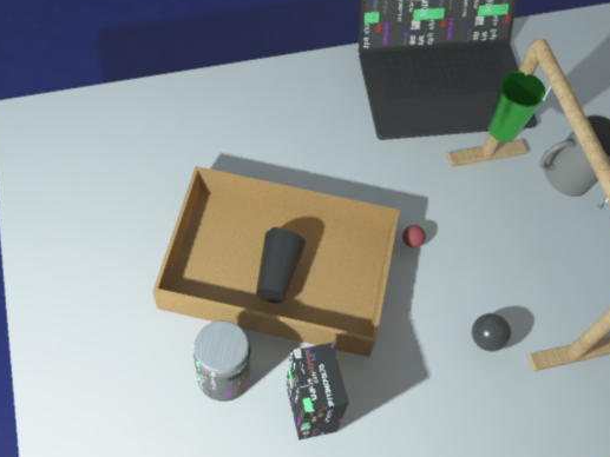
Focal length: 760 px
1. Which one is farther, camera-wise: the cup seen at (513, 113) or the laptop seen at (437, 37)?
laptop
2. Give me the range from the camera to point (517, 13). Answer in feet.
9.1
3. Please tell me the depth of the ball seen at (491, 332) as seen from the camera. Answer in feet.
4.2
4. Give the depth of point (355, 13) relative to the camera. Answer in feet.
8.9
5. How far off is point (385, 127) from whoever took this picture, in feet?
5.1
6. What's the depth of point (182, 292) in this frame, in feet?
4.4
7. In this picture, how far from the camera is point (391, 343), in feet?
4.4
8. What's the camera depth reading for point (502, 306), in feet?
4.5
